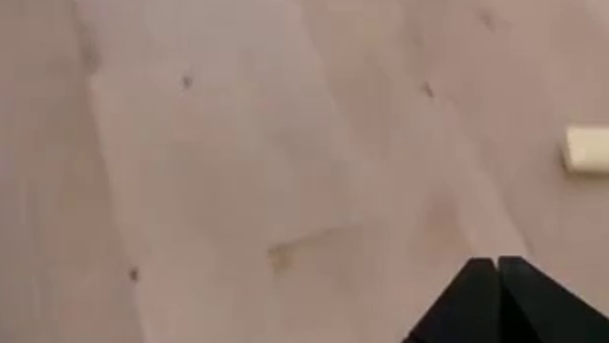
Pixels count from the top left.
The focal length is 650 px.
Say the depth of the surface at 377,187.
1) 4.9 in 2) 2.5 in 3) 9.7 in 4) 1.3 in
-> 3)
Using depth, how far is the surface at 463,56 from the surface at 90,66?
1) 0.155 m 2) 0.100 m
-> 1)
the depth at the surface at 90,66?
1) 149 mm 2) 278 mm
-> 2)
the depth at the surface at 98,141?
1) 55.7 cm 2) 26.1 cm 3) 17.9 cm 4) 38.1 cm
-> 2)
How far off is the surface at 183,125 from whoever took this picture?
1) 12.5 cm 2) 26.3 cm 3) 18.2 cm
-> 2)
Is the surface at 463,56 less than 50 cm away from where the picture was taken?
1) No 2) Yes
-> 2)
